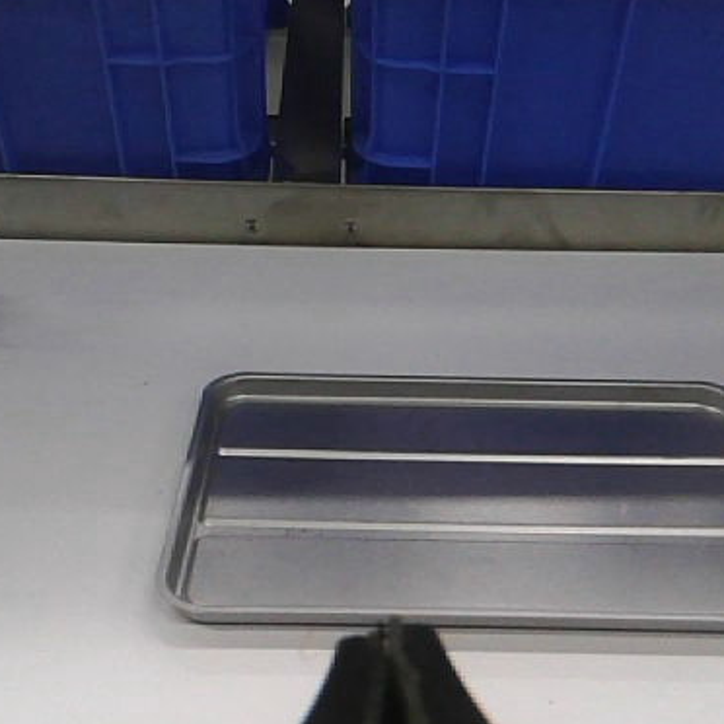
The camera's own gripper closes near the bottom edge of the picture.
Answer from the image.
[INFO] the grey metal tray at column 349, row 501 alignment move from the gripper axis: left: 1.3cm / down: 8.1cm
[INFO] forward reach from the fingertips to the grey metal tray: 24.2cm
